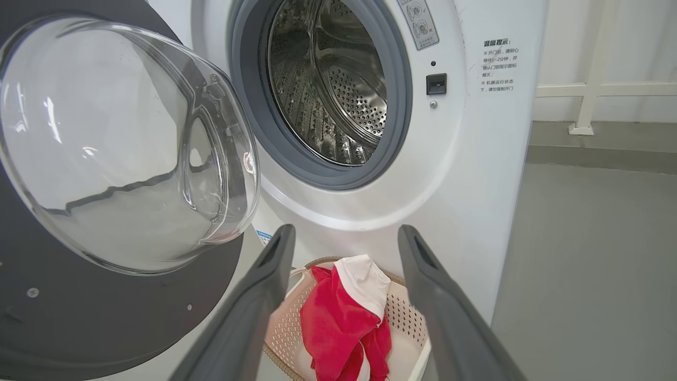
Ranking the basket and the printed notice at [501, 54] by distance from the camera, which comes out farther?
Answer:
the basket
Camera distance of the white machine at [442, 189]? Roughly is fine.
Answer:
roughly 35cm
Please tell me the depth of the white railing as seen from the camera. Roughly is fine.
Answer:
roughly 85cm
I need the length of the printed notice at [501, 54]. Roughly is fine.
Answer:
roughly 5cm
